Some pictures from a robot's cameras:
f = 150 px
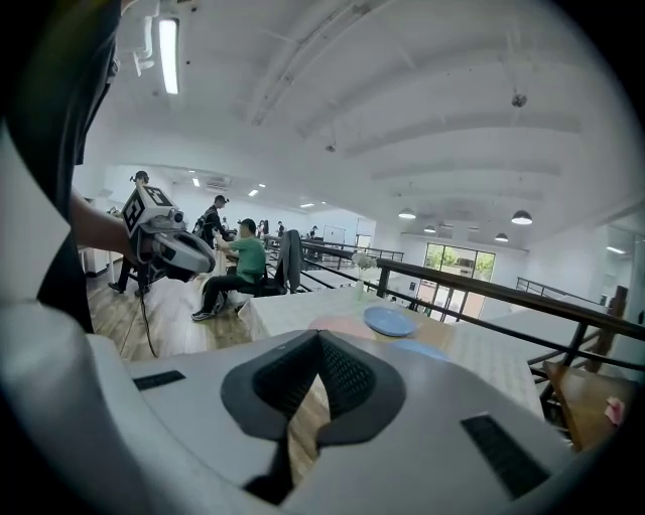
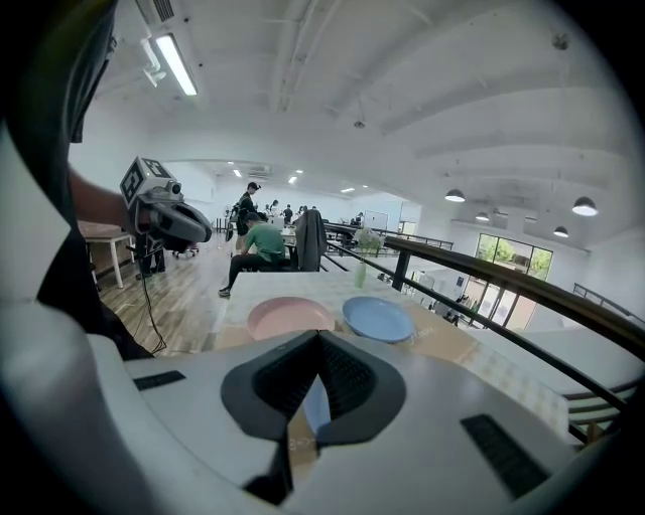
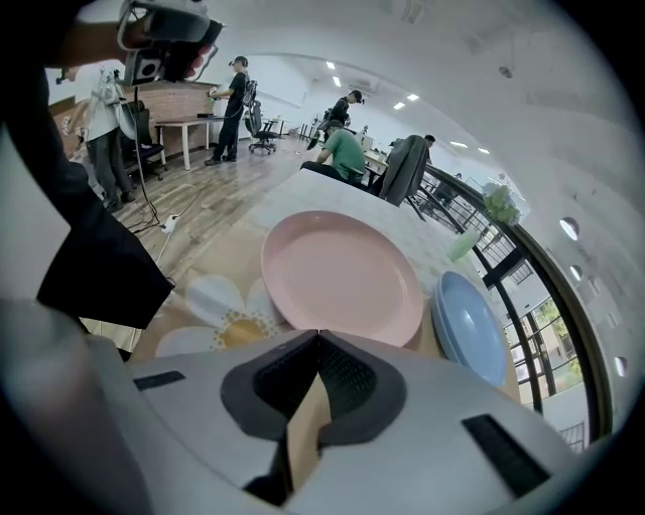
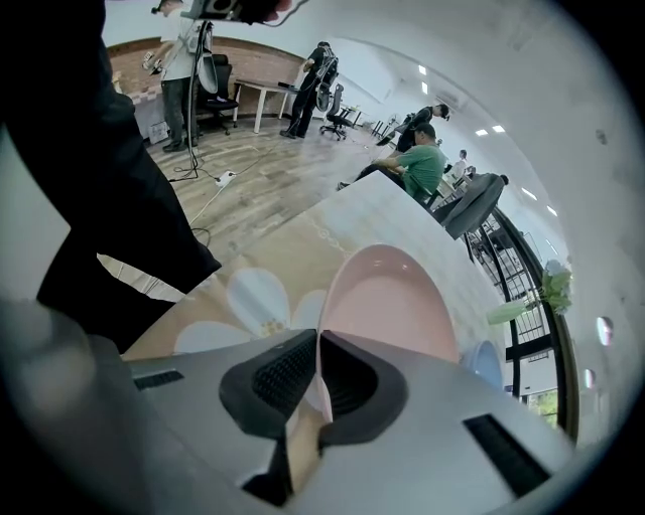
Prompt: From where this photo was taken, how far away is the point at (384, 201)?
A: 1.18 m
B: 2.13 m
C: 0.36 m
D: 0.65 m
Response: C

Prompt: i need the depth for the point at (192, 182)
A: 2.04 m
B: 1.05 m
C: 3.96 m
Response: B

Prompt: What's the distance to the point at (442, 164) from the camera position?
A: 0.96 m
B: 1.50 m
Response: A

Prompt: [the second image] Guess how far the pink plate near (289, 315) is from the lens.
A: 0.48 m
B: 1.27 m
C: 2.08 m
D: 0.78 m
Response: A

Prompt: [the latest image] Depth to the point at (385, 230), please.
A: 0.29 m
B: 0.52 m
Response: A

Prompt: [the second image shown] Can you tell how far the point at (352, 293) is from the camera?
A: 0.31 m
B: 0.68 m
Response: B

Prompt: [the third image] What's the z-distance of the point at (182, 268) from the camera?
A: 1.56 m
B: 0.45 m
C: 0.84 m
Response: C

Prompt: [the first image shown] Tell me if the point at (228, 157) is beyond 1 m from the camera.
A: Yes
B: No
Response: A

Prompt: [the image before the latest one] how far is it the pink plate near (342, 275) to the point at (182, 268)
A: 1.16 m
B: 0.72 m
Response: A

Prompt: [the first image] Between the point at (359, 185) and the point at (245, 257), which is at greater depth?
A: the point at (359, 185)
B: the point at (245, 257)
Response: A

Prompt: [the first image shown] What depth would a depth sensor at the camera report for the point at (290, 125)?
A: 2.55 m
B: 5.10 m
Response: A

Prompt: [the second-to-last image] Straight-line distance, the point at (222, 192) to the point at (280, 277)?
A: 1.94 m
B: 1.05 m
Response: A

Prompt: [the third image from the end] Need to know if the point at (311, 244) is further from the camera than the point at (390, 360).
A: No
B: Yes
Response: B

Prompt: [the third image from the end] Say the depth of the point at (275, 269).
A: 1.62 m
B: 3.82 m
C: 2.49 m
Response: A

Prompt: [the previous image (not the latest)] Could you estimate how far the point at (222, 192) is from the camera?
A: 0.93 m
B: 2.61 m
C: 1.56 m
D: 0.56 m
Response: C

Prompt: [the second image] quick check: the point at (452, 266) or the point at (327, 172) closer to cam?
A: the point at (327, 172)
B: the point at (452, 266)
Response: B

